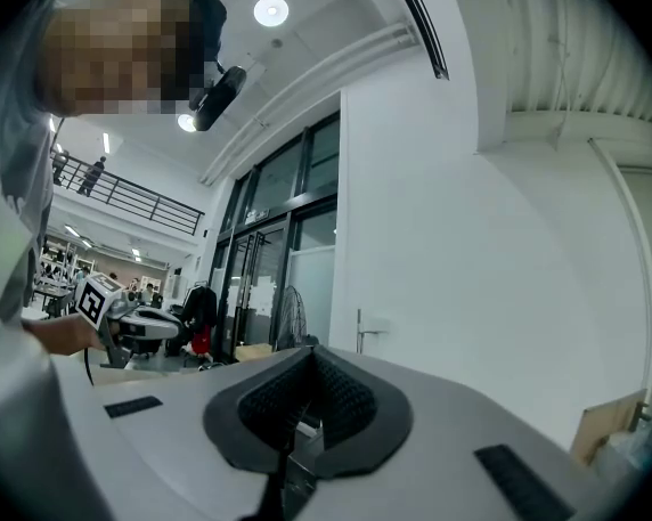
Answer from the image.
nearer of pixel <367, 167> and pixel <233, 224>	pixel <367, 167>
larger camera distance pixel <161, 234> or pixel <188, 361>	pixel <161, 234>
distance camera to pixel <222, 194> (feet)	13.4
